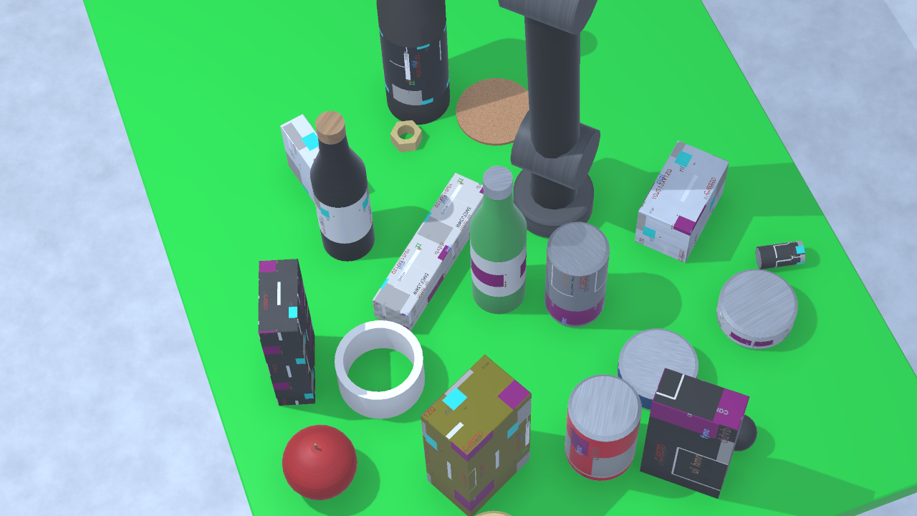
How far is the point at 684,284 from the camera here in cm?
185.1

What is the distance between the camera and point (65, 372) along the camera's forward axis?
8.800ft

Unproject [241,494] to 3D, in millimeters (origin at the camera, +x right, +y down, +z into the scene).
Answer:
(-337, 366, 2569)

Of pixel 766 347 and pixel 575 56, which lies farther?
pixel 766 347

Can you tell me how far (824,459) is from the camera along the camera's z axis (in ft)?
5.71

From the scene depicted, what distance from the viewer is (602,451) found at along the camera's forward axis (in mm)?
1665

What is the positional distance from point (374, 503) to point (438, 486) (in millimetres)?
70

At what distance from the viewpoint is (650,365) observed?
69.38 inches

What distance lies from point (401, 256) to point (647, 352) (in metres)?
0.29

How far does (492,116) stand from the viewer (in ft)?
6.45

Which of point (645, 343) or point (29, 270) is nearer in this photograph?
point (645, 343)

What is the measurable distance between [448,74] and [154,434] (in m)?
0.96

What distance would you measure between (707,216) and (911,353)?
36.51 inches

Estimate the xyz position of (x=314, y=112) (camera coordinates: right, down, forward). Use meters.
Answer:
(-0.173, -0.173, 1.981)

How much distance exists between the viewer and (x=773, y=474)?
1.73 metres

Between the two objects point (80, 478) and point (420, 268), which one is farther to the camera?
point (80, 478)

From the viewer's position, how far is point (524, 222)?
1728 mm
